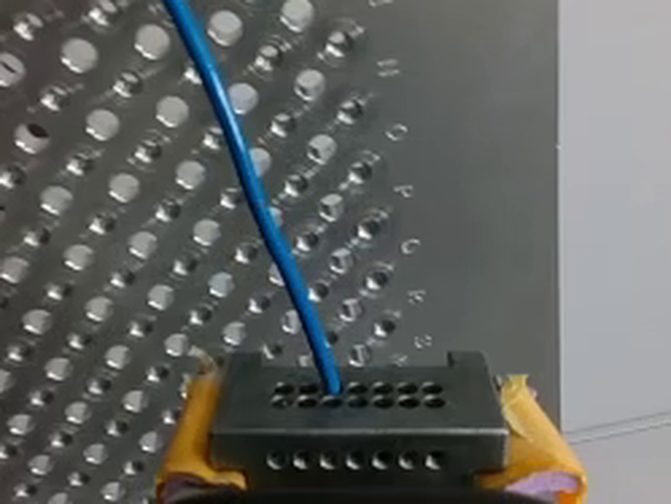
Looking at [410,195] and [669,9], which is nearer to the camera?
[410,195]

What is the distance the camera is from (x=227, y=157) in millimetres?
243

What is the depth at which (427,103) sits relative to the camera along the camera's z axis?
24.2 cm

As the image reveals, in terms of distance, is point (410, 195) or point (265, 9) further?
point (410, 195)

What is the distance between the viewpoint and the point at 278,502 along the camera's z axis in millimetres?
82

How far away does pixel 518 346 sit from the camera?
0.956 ft

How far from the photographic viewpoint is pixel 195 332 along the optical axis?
273mm

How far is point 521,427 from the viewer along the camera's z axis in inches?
4.71

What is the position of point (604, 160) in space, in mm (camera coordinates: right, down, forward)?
(339, -115, 1026)

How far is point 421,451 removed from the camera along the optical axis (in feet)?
0.363

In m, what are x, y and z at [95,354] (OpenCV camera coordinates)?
(-0.081, 0.035, 0.273)

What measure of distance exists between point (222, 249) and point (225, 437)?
0.496ft

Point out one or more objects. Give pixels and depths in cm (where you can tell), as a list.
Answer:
- black perforated block (357, 419): 11.2 cm
- cable (254, 198)

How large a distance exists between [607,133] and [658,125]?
0.064 meters

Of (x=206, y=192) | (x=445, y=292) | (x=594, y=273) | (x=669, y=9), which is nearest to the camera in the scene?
(x=206, y=192)

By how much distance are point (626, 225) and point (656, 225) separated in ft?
0.135

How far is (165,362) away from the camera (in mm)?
277

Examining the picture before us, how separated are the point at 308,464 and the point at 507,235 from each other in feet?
0.559
